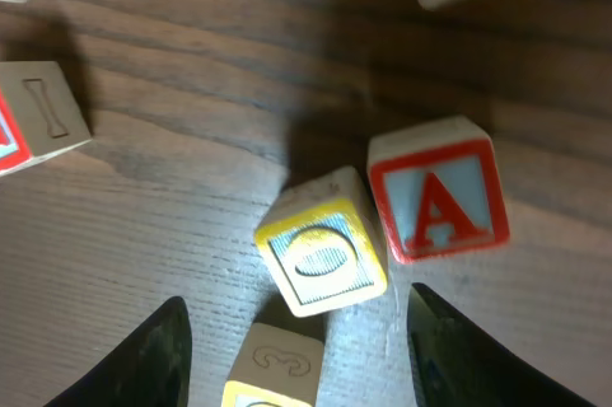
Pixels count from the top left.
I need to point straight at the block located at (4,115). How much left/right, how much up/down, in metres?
0.083 meters to the left and 0.038 meters up
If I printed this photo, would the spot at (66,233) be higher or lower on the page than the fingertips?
higher
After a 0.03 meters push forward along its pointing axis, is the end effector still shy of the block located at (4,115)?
yes
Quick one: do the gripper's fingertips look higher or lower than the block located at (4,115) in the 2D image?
lower
